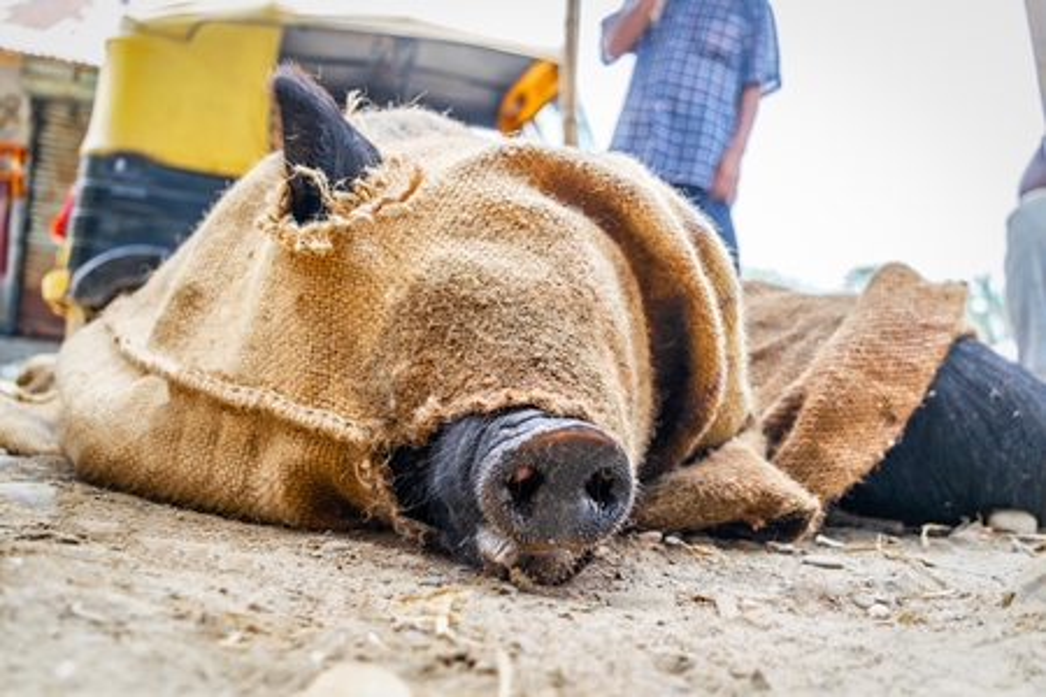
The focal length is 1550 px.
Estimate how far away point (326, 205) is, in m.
0.958
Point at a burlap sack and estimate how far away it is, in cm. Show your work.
Location: (407, 326)
Edge pixels: (63, 396), (728, 266)
Span in pixels = sqrt((728 - 63)^2 + (396 - 266)^2) = 678 px
True span: about 42.0 cm
Distance from the camera = focal length * true span / span in pixels = 1550 * 42.0 / 678 = 96.0 cm
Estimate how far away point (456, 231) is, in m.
0.933
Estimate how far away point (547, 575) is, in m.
0.835
